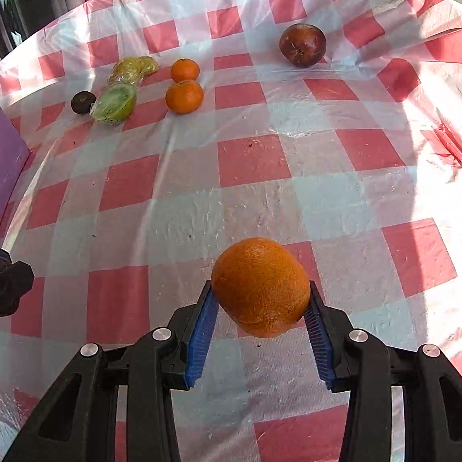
Rotating the image by a half turn, which half holds the dark red apple, right or left? -> Left.
If a grasp were aimed at the exact centre of this view, on which side of the dark red apple would the gripper close, left or right? -> Left.
Measuring how far the orange located at (261,286) is from the green fruit located at (115,105), with the tape's end hooked on the orange located at (261,286), which way does the tape run across the photo: left or right? -> Left.
If some code reports x(the green fruit located at (115,105)) > x(the orange located at (261,286)) for this photo, which way across the image, right or left, does its x-axis run? -> Left.
If depth is the z coordinate along the optical axis, pointing away from the lens, is the depth of the dark red apple higher than that of the orange located at (261,286)? -> Yes.
